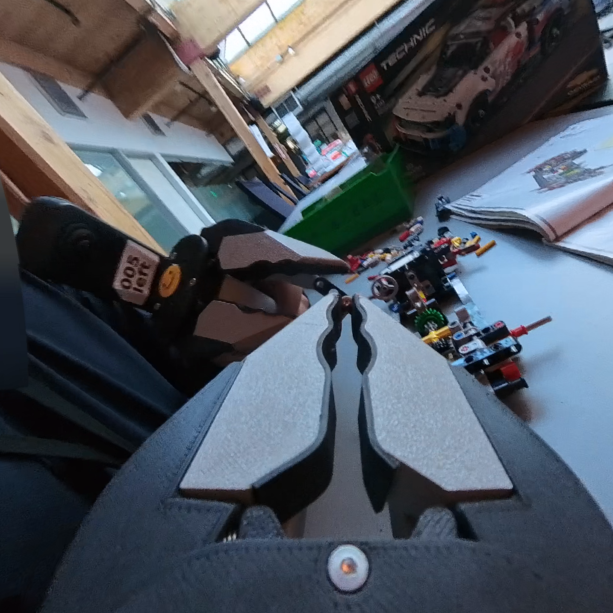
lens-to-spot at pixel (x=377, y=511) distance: 17.0 centimeters
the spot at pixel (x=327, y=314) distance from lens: 11.8 centimeters
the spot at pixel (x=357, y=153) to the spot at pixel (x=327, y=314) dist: 82.4 centimeters
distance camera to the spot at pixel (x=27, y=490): 23.0 centimeters
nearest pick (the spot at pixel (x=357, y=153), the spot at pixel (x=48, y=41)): the spot at pixel (x=357, y=153)
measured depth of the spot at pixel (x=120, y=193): 439.7 centimeters
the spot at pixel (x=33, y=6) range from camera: 375.8 centimeters
